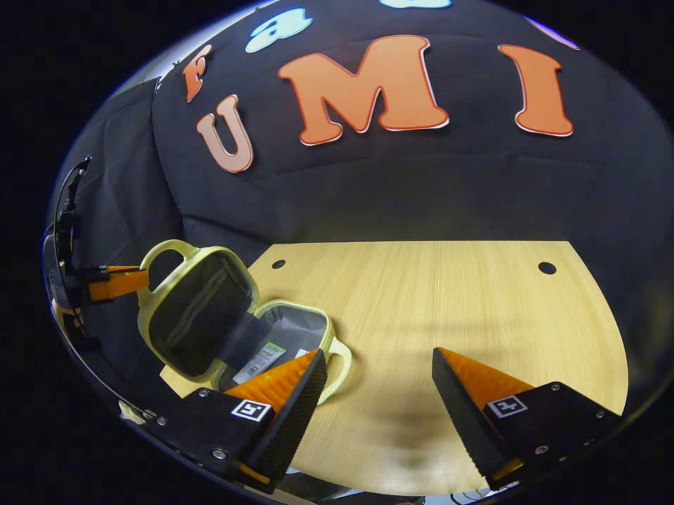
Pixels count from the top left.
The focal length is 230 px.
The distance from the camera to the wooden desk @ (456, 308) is 424 mm.
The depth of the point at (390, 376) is 342 mm.
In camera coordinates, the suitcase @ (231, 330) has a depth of 439 mm.
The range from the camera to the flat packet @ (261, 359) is 425 mm.
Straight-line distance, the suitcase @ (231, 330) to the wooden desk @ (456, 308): 496 mm.
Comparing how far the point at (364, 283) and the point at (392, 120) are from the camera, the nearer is the point at (392, 120).
